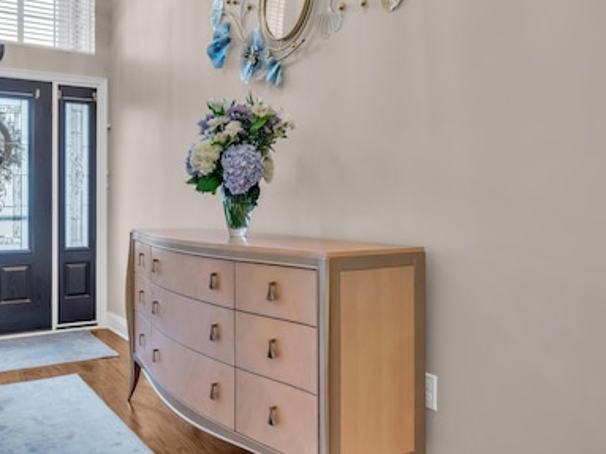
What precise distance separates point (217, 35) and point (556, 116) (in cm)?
211

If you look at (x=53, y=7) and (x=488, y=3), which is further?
(x=53, y=7)

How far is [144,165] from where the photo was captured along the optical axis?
4.34 metres

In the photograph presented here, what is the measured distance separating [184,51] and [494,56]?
241cm

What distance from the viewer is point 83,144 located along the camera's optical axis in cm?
499

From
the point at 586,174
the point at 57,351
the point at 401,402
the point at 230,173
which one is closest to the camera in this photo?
the point at 586,174

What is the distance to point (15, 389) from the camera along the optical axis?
3.39 metres

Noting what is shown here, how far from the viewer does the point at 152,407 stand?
3.22 m

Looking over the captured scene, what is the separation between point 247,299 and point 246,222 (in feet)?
1.70

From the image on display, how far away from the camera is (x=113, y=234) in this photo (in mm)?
4988

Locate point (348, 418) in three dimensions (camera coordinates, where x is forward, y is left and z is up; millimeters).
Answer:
(1900, -140, -605)

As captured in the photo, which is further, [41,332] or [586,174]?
[41,332]

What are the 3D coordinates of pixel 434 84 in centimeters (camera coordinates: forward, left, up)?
(208, -45, 50)

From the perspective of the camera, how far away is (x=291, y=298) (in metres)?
1.95

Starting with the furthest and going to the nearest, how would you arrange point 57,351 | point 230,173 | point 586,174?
1. point 57,351
2. point 230,173
3. point 586,174

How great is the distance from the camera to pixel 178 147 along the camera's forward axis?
3.84 m

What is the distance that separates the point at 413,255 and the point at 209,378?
961mm

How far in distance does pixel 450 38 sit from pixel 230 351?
1.38 m

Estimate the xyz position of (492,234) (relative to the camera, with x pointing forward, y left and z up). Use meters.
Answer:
(1.92, -0.59, -0.02)

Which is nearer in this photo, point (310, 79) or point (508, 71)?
point (508, 71)

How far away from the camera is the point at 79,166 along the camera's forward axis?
4.96 metres

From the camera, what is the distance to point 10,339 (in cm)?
462

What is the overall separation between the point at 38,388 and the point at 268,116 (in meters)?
2.27
